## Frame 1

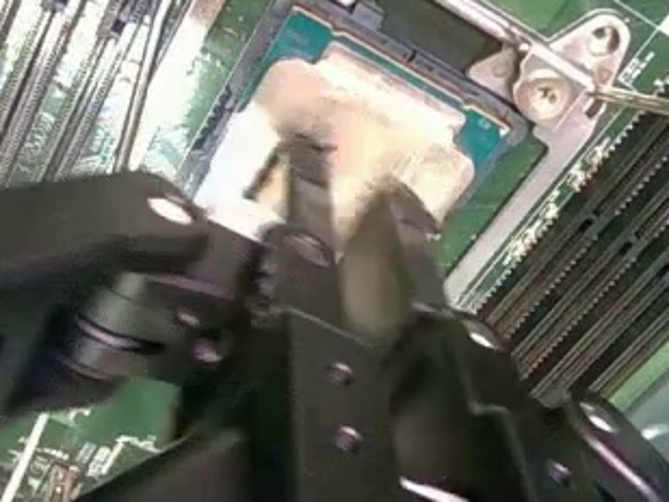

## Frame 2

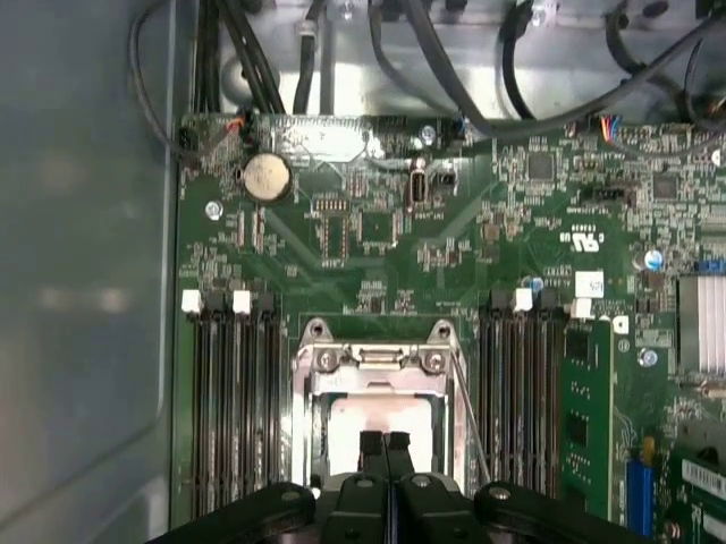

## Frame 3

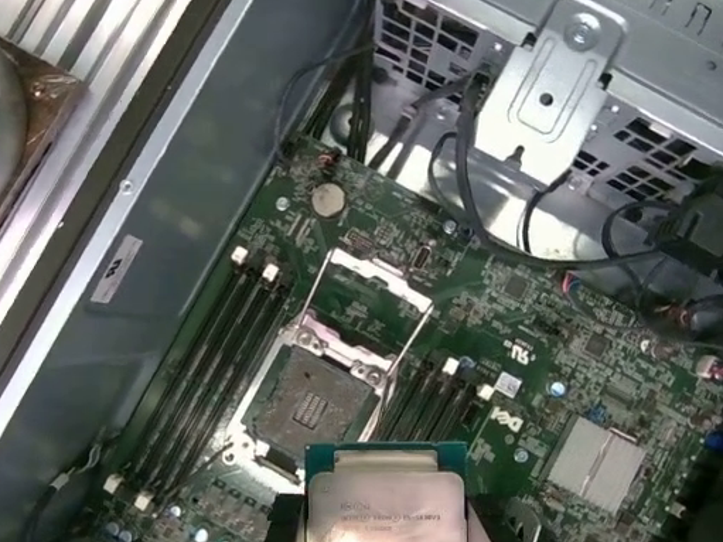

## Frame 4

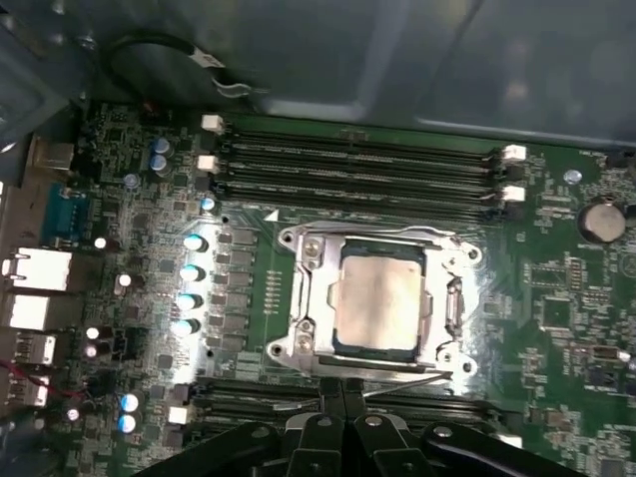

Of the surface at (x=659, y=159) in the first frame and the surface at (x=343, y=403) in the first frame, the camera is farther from the surface at (x=659, y=159) in the first frame.
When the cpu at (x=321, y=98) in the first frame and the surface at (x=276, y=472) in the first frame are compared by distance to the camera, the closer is the surface at (x=276, y=472) in the first frame.
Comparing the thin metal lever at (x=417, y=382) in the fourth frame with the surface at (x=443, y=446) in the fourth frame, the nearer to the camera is the surface at (x=443, y=446) in the fourth frame.
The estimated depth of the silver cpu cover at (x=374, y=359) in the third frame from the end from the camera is 19.2cm.
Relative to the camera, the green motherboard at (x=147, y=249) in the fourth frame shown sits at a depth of 19.6cm.
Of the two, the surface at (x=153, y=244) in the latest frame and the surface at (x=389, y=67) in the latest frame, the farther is the surface at (x=153, y=244) in the latest frame.
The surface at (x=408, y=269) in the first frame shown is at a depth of 13.7cm.
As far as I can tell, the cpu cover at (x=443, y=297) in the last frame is 19.2cm from the camera.
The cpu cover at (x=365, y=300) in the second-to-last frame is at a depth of 33.3cm.
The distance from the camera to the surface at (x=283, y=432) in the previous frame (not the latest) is 32.1cm.
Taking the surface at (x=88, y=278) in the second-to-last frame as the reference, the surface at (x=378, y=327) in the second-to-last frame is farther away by 14.6cm.
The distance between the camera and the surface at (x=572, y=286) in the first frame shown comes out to 17.9cm.
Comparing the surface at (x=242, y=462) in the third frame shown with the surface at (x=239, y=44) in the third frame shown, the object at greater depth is the surface at (x=242, y=462) in the third frame shown.
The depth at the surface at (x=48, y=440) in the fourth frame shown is 18.2cm.
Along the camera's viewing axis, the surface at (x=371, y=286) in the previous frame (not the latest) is 33.4cm out.
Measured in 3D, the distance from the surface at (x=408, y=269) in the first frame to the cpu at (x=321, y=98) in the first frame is 3.6cm.
